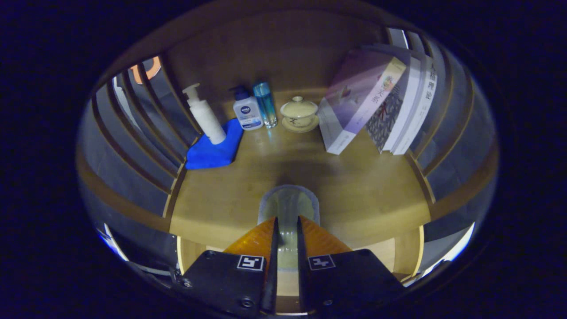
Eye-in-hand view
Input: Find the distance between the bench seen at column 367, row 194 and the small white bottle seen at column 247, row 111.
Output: roughly 12.3 inches
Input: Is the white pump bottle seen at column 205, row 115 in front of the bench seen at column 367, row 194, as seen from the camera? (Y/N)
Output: N
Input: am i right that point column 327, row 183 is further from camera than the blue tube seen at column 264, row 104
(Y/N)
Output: N
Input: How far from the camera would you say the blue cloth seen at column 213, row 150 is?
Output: roughly 11.5 inches
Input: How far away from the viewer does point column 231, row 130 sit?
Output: roughly 13.1 inches
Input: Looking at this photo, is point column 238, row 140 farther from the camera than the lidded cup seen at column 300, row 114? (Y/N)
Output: Y
